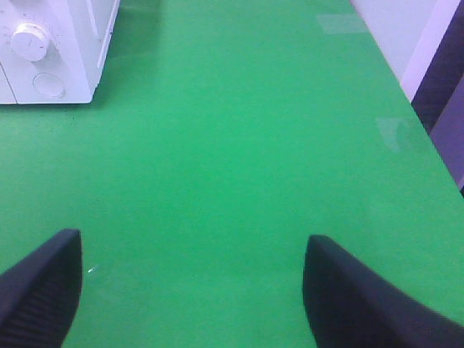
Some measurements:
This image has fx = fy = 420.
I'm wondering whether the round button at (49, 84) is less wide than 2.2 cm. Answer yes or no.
no
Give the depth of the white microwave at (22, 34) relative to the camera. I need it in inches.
About 17.0 in.
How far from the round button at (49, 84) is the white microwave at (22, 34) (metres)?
I'd say 0.075 m.
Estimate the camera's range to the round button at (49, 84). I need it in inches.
Its depth is about 19.4 in.
